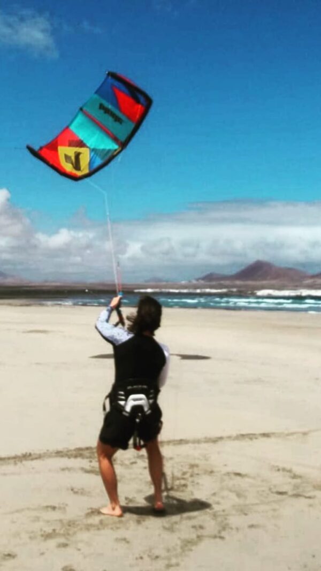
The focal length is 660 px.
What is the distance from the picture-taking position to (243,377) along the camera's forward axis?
1107 cm

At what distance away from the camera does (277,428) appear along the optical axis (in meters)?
7.67

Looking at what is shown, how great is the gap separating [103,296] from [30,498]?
69710 mm

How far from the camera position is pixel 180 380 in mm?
10445

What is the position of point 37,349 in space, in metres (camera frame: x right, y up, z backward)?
(-2.61, -1.34, -13.89)

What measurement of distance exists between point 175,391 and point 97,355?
3.93 m

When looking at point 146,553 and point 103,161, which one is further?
point 103,161

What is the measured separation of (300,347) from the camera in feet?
52.6

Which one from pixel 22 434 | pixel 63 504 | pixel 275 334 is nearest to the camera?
pixel 63 504

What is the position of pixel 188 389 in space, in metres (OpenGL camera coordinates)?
(0.42, -1.54, -9.77)

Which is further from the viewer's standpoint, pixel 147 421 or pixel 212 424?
pixel 212 424

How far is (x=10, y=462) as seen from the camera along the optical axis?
613 centimetres

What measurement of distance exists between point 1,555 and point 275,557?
173 centimetres

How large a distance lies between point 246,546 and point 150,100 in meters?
5.52

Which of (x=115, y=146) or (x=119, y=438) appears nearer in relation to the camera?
(x=119, y=438)

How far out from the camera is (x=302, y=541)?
447 cm

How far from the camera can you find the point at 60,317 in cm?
2595

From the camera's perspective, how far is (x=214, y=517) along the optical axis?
485 cm

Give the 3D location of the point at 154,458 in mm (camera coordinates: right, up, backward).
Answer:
(-41, -1273, -4844)

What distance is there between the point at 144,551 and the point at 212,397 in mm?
5013

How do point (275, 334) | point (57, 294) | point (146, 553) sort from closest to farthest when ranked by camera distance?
point (146, 553), point (275, 334), point (57, 294)

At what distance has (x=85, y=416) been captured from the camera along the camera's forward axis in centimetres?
794

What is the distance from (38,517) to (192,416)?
3564 millimetres
